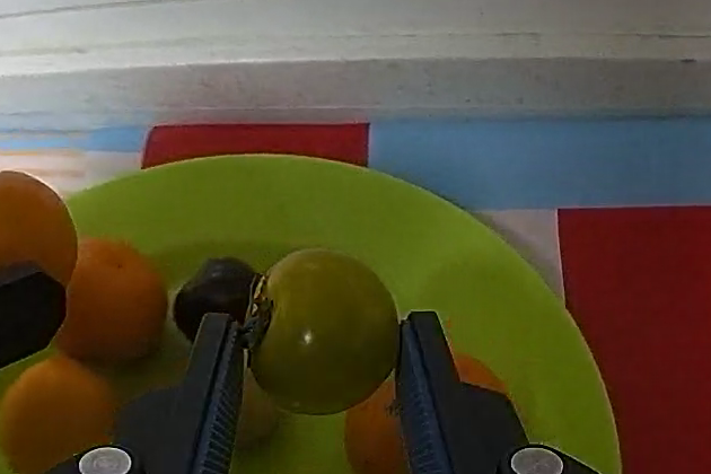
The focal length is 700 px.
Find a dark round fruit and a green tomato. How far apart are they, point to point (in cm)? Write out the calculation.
Dark round fruit: at (224, 279), depth ≈ 19.6 cm
Green tomato: at (323, 315), depth ≈ 11.0 cm
Gap in the image plane ≈ 3.0 cm
Depth gap = 19.6 − 11.0 = 8.6 cm
Distance = √(gap in the image plane² + depth gap²) = √(3.0² + 8.6²) = 9.1 cm
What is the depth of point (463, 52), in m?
0.236
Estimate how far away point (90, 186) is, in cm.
24.0
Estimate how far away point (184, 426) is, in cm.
8.7
